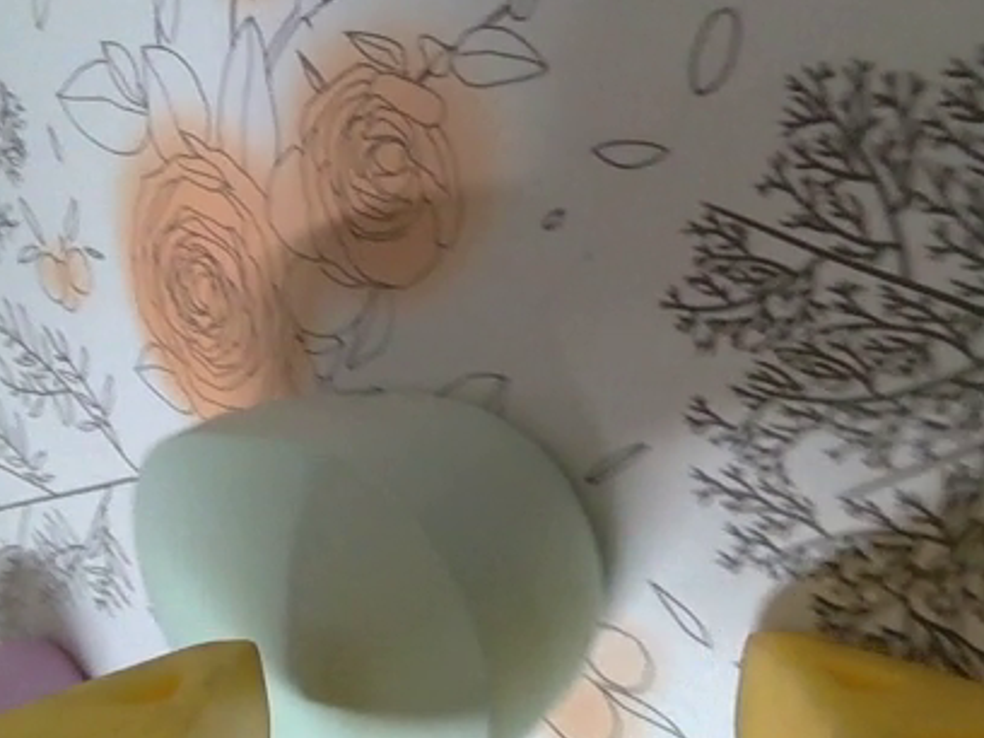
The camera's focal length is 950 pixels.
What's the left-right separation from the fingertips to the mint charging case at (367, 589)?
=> Probably 1.3 centimeters left.
